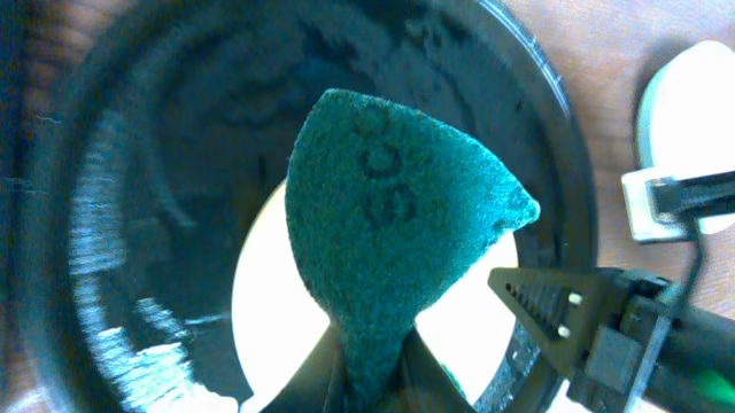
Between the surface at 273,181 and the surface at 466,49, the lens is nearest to the surface at 273,181.
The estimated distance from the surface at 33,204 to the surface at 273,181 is 10.3 cm.
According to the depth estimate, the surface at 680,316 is 18.1 cm from the camera.
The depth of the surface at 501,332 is 27.7 cm.
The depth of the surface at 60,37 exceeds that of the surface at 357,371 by 9.4 cm.
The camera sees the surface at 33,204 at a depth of 14.7 cm.
